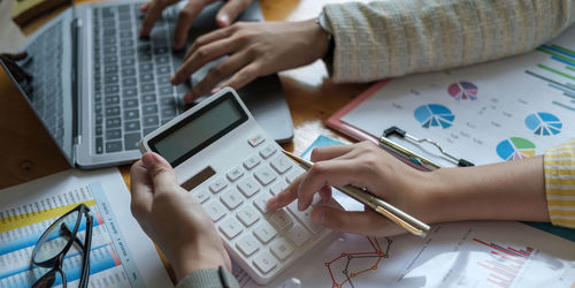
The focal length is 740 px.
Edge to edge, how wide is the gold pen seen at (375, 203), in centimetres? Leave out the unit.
0.9
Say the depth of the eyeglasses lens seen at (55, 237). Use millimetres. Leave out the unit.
604
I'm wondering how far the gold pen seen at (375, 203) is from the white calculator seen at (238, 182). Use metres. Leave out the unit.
0.114
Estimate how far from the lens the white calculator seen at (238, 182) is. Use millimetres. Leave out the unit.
604
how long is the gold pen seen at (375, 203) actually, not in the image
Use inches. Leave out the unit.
5.0
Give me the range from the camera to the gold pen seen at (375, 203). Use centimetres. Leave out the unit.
57.4
